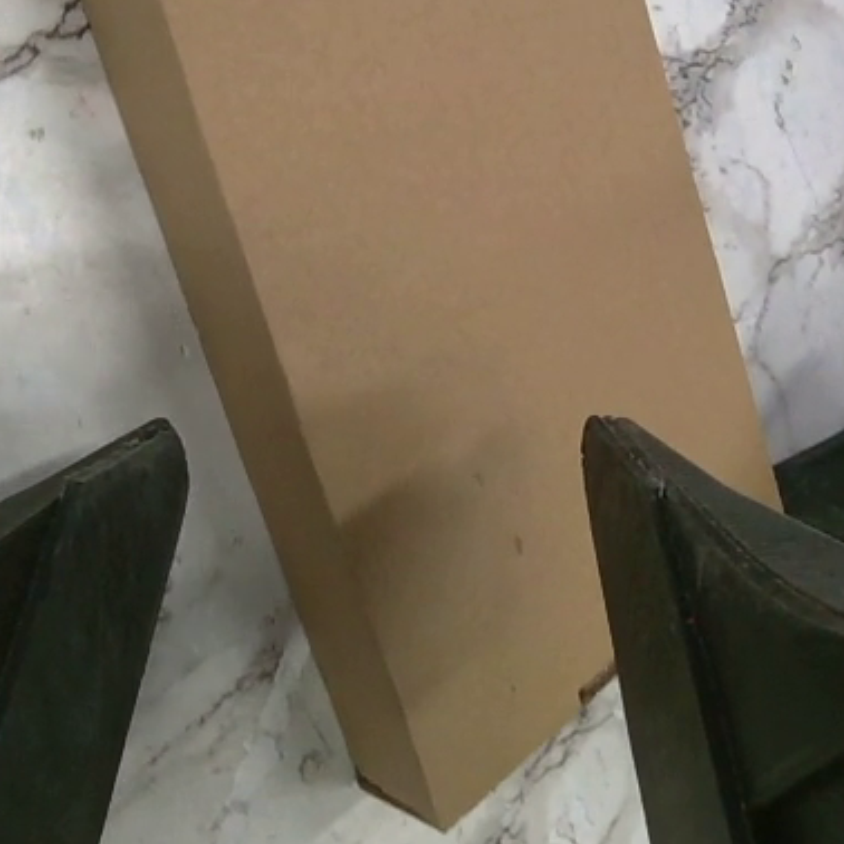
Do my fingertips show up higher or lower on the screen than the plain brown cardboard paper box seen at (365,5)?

Lower.

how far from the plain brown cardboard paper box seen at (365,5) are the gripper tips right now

About 81 mm.

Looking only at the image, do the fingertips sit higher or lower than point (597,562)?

Higher.

